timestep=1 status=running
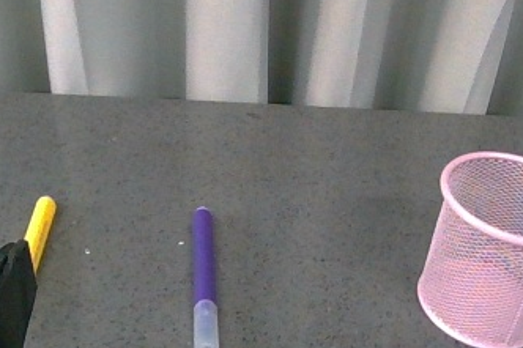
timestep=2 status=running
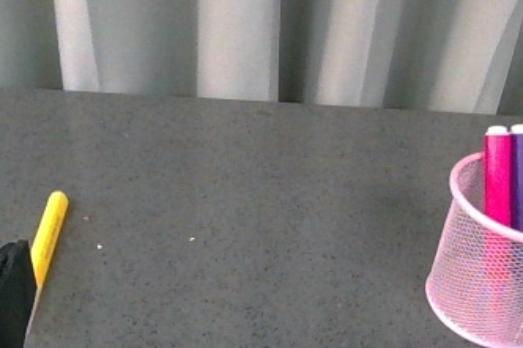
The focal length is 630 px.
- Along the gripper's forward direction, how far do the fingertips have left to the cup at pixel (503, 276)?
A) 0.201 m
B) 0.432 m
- A
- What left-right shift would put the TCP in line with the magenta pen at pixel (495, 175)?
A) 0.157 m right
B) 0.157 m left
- A
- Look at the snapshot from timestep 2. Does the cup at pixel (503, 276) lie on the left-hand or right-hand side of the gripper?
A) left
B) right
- B
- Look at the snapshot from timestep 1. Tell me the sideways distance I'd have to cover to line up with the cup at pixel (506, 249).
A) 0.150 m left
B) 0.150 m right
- B
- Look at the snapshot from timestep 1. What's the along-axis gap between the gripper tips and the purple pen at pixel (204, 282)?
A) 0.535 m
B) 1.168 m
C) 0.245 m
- C
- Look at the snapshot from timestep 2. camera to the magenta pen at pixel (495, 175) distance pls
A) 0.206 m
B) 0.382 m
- B
